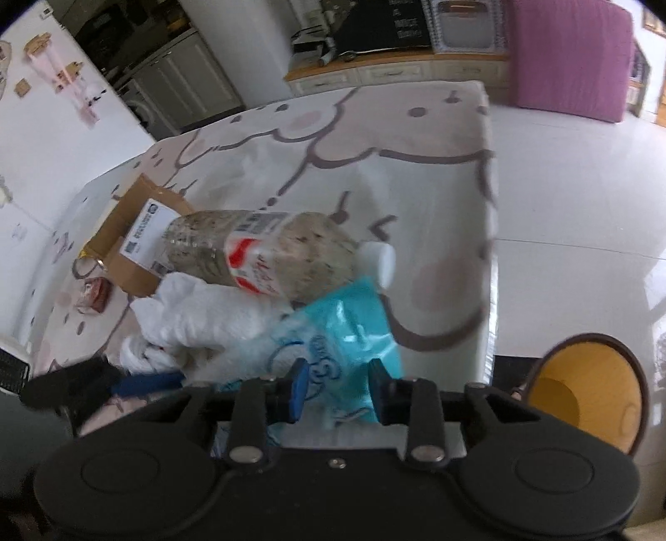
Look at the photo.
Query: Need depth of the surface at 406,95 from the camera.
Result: about 36.7 centimetres
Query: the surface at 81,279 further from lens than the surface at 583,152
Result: no
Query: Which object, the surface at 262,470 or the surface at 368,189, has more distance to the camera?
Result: the surface at 368,189
